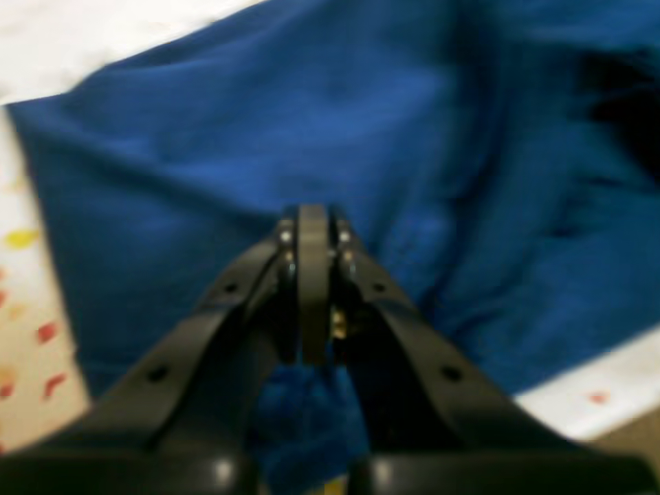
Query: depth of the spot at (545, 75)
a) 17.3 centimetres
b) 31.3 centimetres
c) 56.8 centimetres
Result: a
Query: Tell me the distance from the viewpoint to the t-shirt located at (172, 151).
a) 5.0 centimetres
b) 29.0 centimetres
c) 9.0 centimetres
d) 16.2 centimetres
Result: d
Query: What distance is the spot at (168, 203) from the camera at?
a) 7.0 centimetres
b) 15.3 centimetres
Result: b
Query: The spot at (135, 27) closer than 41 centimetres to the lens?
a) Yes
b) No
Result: a
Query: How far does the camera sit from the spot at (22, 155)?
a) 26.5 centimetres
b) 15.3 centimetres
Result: b
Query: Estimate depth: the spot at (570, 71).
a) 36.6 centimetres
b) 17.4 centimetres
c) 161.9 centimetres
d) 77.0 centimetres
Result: b
